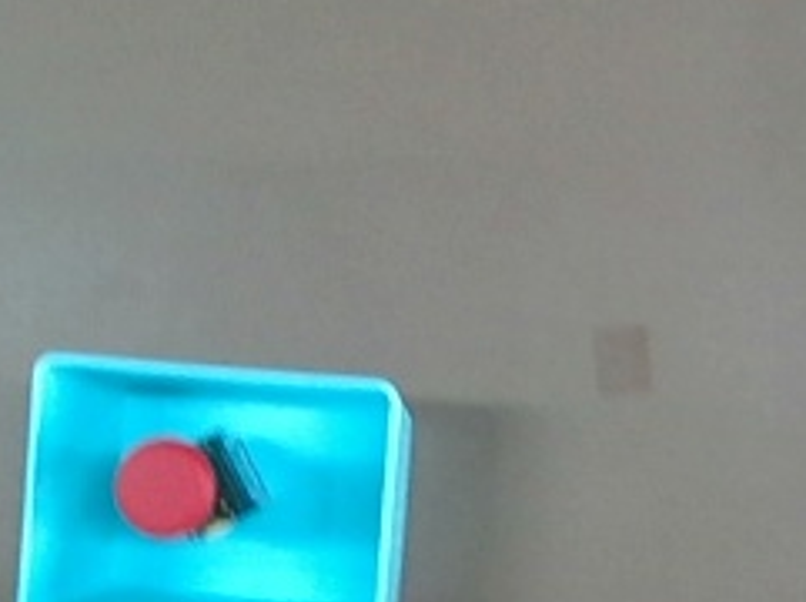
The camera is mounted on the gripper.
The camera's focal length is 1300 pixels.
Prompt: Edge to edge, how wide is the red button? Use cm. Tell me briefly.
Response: Just about 4.0 cm.

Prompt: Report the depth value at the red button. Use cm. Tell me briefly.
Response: The red button sits about 49.2 cm away.

